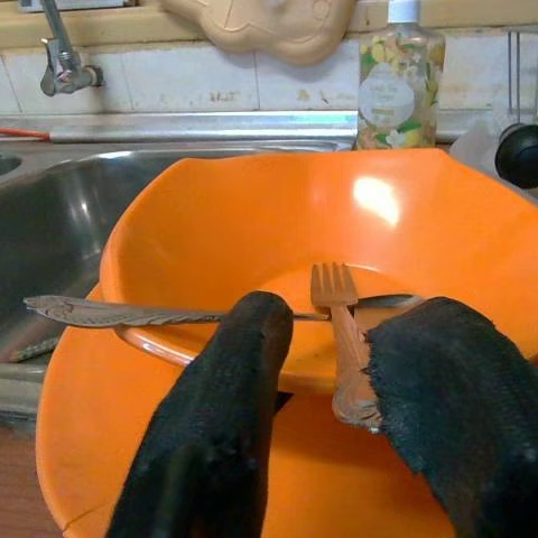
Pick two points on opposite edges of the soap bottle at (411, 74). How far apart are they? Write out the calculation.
Physical size: about 7.6 cm
Endpoints: (360, 73), (439, 76)
Size in pixels = sqrt((439 - 360)^2 + (76 - 73)^2) = 79 px
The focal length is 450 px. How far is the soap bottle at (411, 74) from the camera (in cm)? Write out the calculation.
Depth = focal length * physical size / size in pixels = 450 * 7.6 / 79 = 43.3 cm
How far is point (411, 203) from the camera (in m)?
0.254
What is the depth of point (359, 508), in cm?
13.6
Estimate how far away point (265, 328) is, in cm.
8.9
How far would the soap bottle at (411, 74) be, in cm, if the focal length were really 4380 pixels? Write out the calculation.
Depth = focal length * physical size / size in pixels = 4380 * 7.6 / 79 = 421.4 cm
